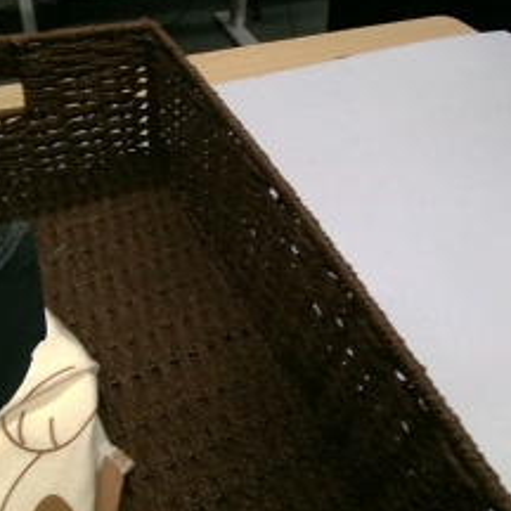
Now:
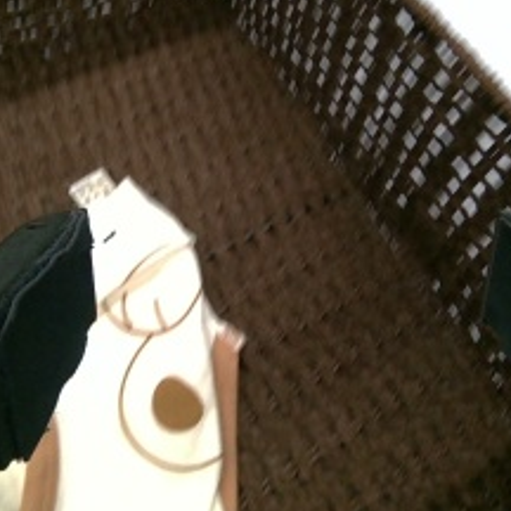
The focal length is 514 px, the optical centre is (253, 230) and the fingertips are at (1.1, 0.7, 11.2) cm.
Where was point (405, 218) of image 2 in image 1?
[290, 357]
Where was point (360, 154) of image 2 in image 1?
[257, 299]
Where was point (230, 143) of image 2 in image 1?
[150, 283]
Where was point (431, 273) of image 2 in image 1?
[312, 408]
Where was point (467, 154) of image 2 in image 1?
[319, 300]
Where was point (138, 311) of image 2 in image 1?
[33, 428]
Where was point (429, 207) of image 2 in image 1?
[303, 346]
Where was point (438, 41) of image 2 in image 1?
[292, 210]
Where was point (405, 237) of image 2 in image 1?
[291, 374]
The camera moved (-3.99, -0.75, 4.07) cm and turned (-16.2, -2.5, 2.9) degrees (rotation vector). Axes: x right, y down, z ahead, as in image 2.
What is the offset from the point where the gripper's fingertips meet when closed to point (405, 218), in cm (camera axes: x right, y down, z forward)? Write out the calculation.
Same point in image 1: (290, 357)
Lens distortion: small
With the camera's turn undone = (290, 357) rotated by (16.2, 2.5, -2.9) degrees = (314, 207)
Parallax in x = 314 − 405 = -91 px
Pixels from centre = 314 − 253 = 61 px
Depth = (focal length × move right − pixels from centre × move ahead) ÷ parallax = (514 × (-3.99) − 61 × 4.07) ÷ (-91) = (-2050.86 − 248.27) ÷ (-91) = -2299.13 ÷ (-91) = 25.3 cm
Right of the camera = (x − centre x) × depth ÷ focal length = (405 − 253) × 25.3 ÷ 514 = 7.5 cm
Down from the camera = (y − centre y) × depth ÷ focal length = (218 − 230) × 25.3 ÷ 514 = -0.6 cm
From the fingertips = (right, down, depth) − fingertips = (7.5, -0.6, 25.3) − (1.1, 0.7, 11.2) = (6.4, -1.3, 14.1) cm
Would closing now pinch that exact spot? no
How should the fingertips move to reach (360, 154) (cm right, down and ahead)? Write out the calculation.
Same point in image 1: (257, 299)
Lens distortion: small
With the camera's turn undone = (257, 299) rotated by (16.2, 2.5, -2.9) degrees = (279, 152)
Parallax in x = 279 − 360 = -81 px
Pixels from centre = 279 − 253 = 26 px
Depth = (focal length × move right − pixels from centre × move ahead) ÷ parallax = (514 × (-3.99) − 26 × 4.07) ÷ (-81) = (-2050.86 − 105.82) ÷ (-81) = -2156.68 ÷ (-81) = 26.6 cm
Right of the camera = (x − centre x) × depth ÷ focal length = (360 − 253) × 26.6 ÷ 514 = 5.5 cm
Down from the camera = (y − centre y) × depth ÷ focal length = (154 − 230) × 26.6 ÷ 514 = -3.9 cm
From the fingertips = (right, down, depth) − fingertips = (5.5, -3.9, 26.6) − (1.1, 0.7, 11.2) = (4.4, -4.6, 15.4) cm
Would closing now pinch that exact spot? no
